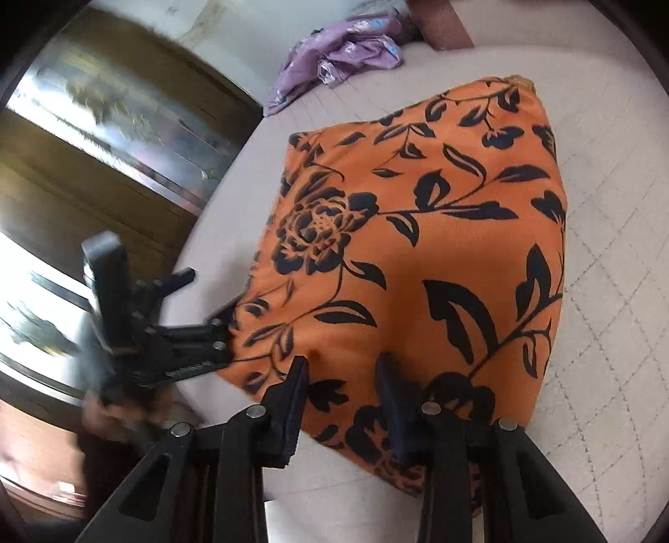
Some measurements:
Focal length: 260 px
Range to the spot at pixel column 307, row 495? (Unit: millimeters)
142mm
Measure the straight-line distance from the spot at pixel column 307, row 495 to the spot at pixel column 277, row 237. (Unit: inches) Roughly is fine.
8in
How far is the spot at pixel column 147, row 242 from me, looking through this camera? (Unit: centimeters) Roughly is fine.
74cm
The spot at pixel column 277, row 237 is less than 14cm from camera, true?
no
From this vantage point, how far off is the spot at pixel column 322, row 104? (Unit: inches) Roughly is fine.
16in
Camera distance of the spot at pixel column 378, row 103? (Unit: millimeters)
297mm
